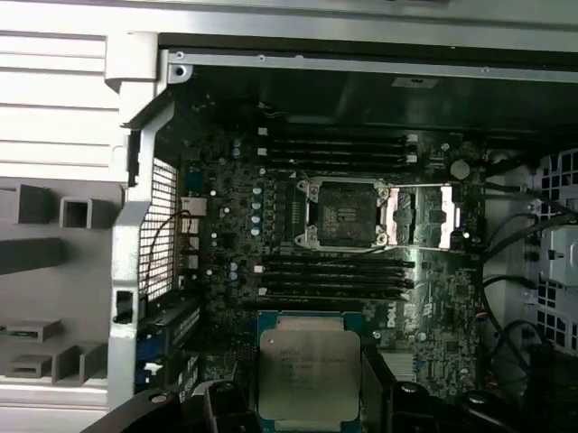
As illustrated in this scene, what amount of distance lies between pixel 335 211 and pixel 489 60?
0.19 meters

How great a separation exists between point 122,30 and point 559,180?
1.575 ft

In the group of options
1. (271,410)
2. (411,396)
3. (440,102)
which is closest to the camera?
(411,396)

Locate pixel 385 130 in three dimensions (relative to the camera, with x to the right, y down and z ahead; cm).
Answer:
(10.0, -9.2, 36.4)

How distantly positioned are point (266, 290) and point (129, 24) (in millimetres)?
322

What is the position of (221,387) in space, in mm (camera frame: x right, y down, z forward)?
(-19, 50, 106)

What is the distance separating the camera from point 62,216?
338mm

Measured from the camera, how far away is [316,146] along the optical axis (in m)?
0.36

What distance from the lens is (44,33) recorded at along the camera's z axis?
0.39 m

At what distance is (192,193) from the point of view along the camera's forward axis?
14.11 inches

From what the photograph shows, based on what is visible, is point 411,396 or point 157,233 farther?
point 157,233

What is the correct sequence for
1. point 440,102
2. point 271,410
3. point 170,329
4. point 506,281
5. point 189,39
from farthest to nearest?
point 506,281 > point 440,102 > point 170,329 > point 189,39 > point 271,410

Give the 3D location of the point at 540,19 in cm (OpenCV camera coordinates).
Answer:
(28.1, -22.3, 39.4)

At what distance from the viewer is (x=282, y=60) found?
21.7cm

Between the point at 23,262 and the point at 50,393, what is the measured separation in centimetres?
15.6

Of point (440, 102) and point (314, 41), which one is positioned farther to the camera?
point (440, 102)

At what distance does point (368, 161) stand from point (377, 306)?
14.8 centimetres

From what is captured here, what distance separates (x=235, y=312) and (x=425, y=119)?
0.27 metres

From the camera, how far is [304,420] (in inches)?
5.90

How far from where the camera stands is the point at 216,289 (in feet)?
1.19

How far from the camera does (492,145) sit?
0.38 m

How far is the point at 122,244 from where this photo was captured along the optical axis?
8.40 inches

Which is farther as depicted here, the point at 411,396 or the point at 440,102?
the point at 440,102
